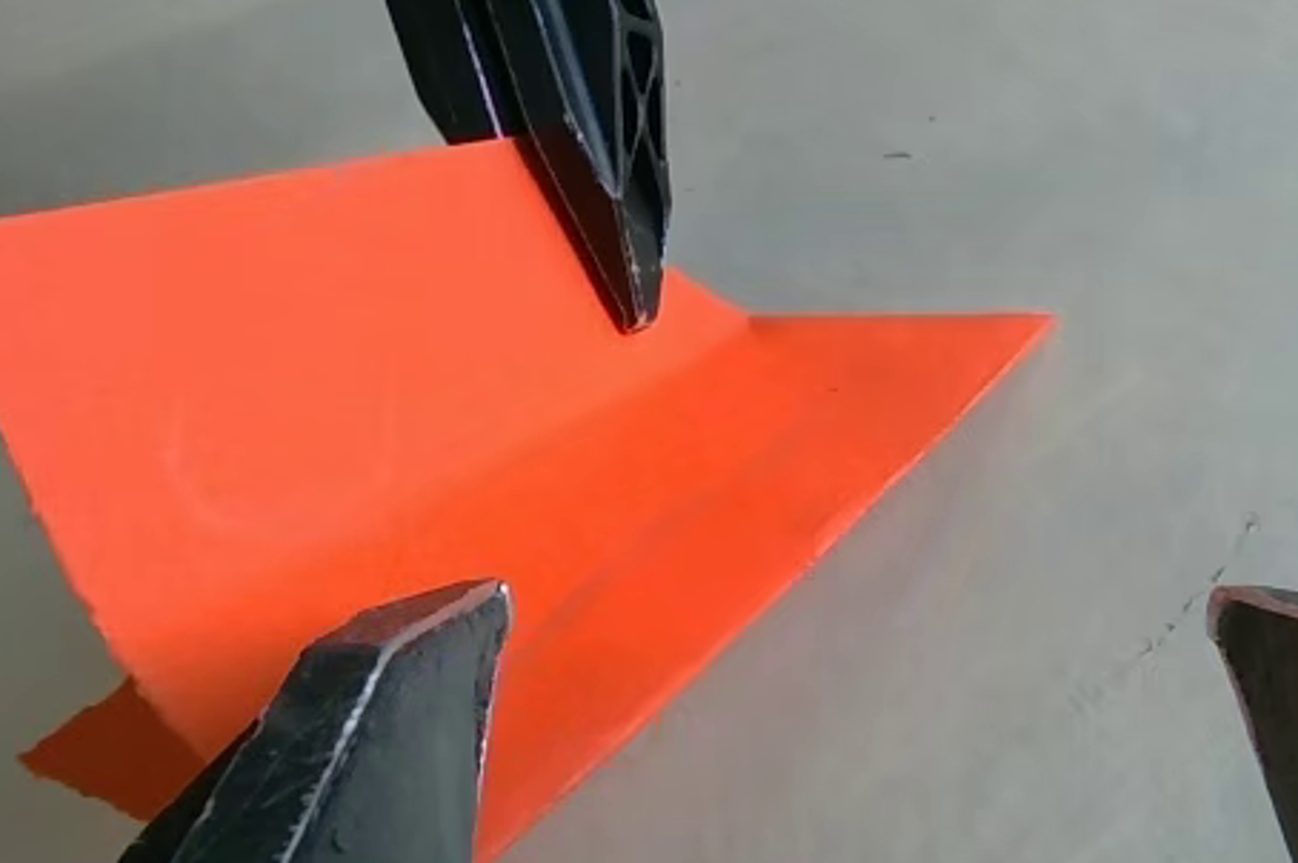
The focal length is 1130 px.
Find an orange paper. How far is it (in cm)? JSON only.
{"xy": [293, 401], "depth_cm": 11.7}
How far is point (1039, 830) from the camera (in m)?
0.143
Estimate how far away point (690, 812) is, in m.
0.145
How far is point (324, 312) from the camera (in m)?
0.122
